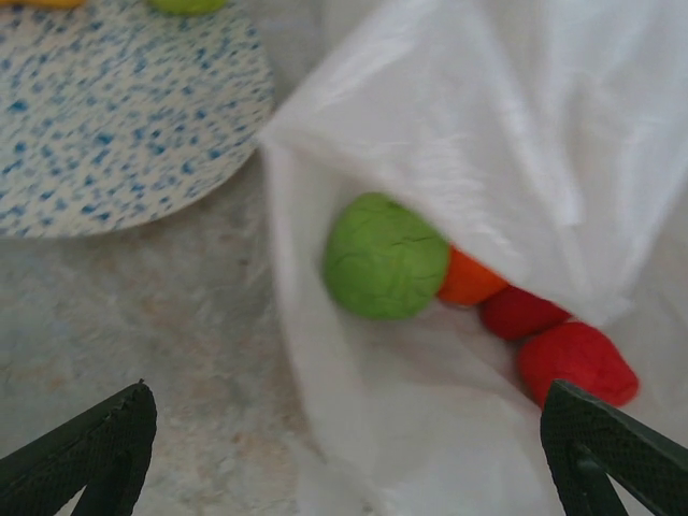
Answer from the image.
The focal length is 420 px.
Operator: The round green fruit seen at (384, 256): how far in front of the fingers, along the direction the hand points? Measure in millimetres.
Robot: 115 mm
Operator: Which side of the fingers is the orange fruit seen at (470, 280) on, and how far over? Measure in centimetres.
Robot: 7.4 cm to the right
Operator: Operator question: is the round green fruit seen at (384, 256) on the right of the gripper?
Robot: Yes
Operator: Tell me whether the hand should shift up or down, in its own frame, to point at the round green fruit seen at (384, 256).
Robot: Down
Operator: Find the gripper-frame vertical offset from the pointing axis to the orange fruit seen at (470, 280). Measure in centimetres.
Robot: 5.3 cm down
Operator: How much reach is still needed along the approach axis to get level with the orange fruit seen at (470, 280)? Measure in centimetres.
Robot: 14.8 cm
